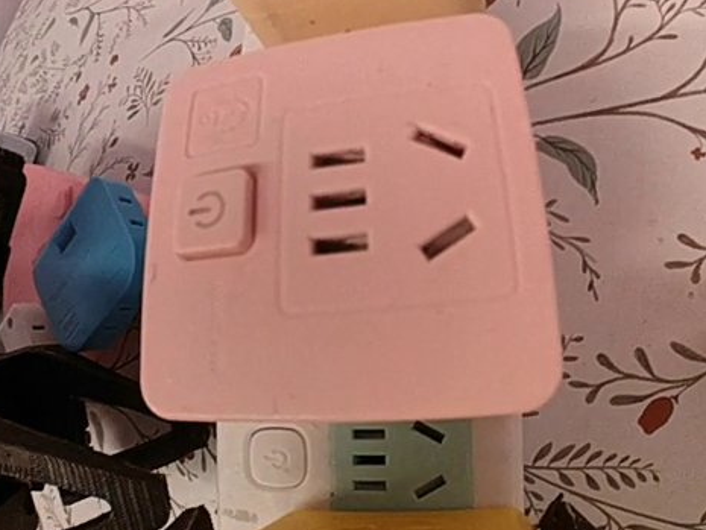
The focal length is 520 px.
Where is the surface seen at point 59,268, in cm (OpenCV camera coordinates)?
(-12.7, 0.1, 20.1)

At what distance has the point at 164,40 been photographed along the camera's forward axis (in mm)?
290

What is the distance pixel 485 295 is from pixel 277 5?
0.253 ft

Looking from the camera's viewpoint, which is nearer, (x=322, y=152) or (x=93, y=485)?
(x=322, y=152)

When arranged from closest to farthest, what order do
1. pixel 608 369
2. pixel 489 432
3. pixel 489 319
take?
pixel 489 319 < pixel 489 432 < pixel 608 369

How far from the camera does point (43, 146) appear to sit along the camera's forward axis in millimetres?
360

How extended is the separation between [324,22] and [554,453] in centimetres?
12.5

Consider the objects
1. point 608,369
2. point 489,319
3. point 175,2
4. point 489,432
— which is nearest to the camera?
point 489,319

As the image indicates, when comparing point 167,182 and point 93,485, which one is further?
point 93,485

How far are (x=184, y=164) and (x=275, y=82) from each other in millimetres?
20

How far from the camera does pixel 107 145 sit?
294 mm

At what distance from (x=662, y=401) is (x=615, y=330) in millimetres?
24

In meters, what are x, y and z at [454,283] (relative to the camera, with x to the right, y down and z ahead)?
(0.013, 0.002, 0.067)

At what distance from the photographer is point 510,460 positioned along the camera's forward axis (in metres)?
0.10

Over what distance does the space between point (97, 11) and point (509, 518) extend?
1.534ft

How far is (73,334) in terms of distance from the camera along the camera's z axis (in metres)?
0.19

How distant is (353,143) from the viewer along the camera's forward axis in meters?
0.07

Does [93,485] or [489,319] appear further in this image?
[93,485]

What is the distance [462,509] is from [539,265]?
2.53 inches

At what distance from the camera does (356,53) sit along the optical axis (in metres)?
0.08

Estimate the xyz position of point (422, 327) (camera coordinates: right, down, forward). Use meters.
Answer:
(0.009, 0.008, 0.067)

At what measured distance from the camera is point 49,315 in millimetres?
201

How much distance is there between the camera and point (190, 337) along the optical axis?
7.6 cm
